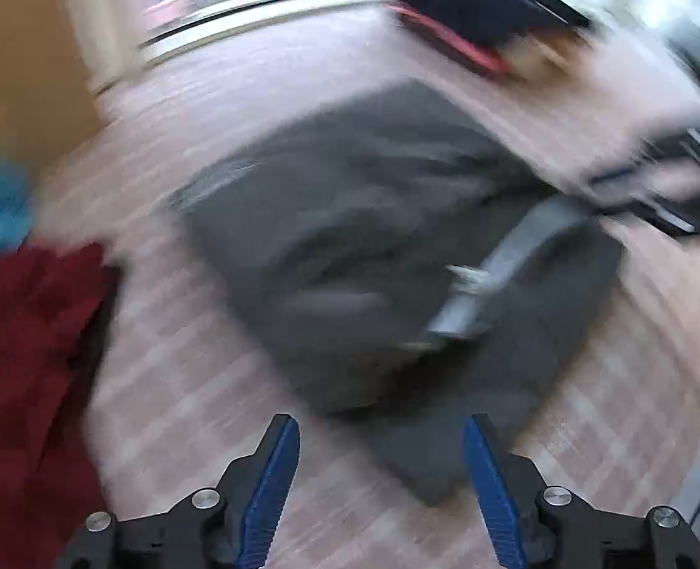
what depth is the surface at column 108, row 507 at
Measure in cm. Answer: Around 17.7 centimeters
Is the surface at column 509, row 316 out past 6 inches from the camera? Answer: Yes
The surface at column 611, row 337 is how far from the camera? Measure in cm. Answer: Around 24.1 centimeters
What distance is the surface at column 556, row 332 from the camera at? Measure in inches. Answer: Around 8.7 inches
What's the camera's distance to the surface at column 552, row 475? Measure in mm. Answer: Around 192 millimeters
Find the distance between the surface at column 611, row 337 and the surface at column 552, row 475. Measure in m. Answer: Around 0.119 meters
